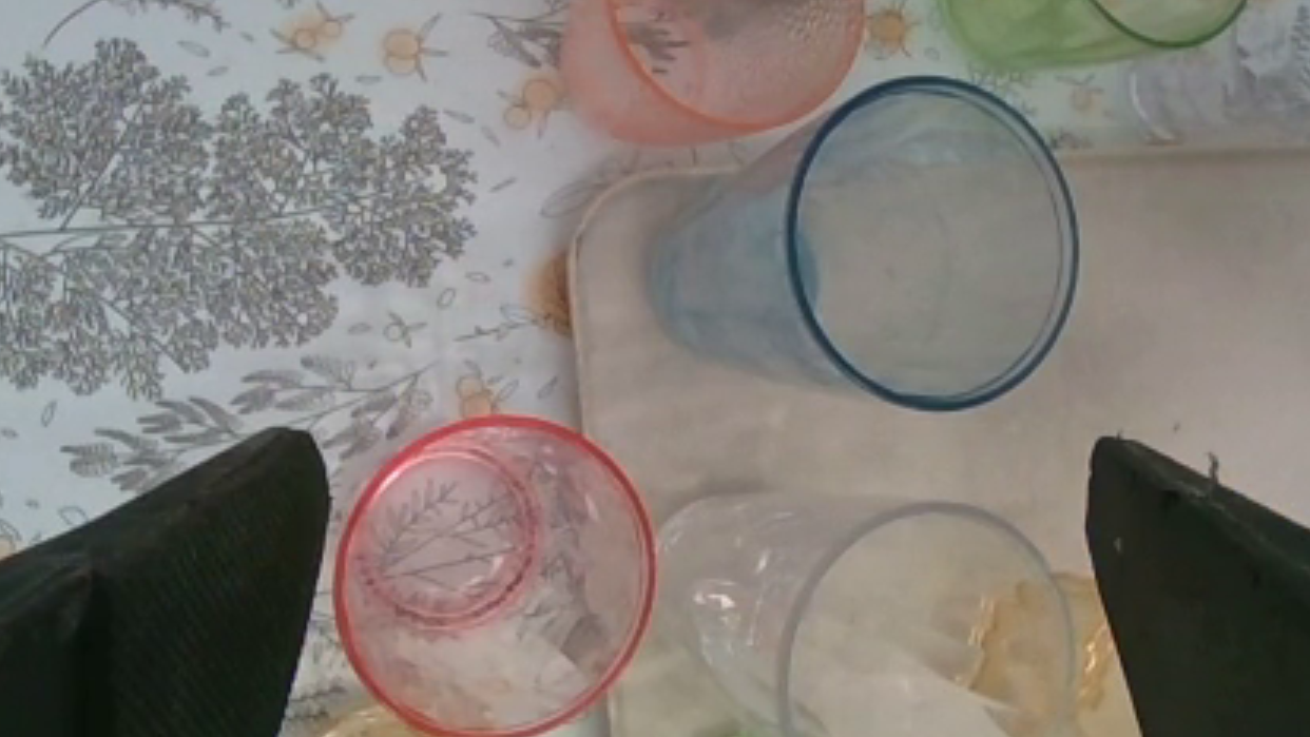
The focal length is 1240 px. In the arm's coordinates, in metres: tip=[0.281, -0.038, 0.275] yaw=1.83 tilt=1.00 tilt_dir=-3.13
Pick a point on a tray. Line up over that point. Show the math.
Tray: at (1241, 333)
Spot straight below the gripper: (464, 432)
Offset right in the image ≈ 0.337 m
Offset up in the image ≈ 0.036 m
Image right, in the arm's axes = (cos(yaw), sin(yaw)) = (cos(1.83), sin(1.83)) = (-0.256, 0.967)
Image up, in the arm's axes = (-sin(yaw), cos(yaw)) = (-0.967, -0.256)
Move = offset right × image right + offset up × image up = 0.337 × (-0.256, 0.967) + 0.036 × (-0.967, -0.256) = (-0.121, 0.317) m
Goal = tip + move = (0.281, -0.038) + (-0.121, 0.317) = (0.160, 0.279) m
Length of the move = √((-0.121)² + 0.317²) = 0.339 m
Lined up to begin with (within 0.02 m)? 0.339 ≥ 0.02, so no
